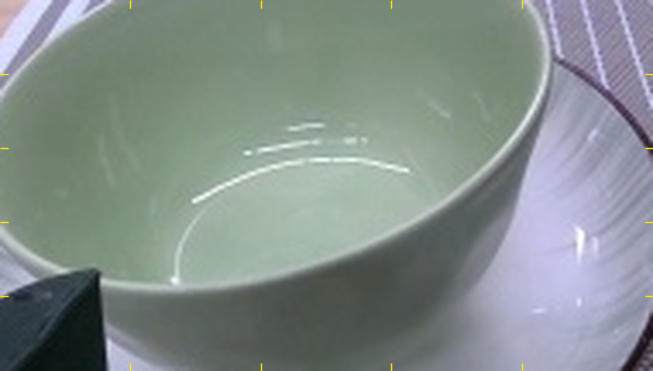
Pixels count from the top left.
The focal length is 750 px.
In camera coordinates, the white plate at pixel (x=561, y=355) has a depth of 17 centimeters.
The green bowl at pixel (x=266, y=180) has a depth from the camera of 22 centimeters.
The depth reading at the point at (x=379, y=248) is 12 centimeters.
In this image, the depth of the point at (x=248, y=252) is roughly 21 centimeters.
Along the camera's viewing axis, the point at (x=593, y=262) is 18 centimeters out.
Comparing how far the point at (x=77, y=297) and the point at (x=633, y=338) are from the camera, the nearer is the point at (x=77, y=297).
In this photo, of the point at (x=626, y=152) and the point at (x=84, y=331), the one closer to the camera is the point at (x=84, y=331).
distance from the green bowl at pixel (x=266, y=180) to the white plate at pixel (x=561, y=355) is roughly 10 centimeters
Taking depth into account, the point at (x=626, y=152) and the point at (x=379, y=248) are 10 centimeters apart.
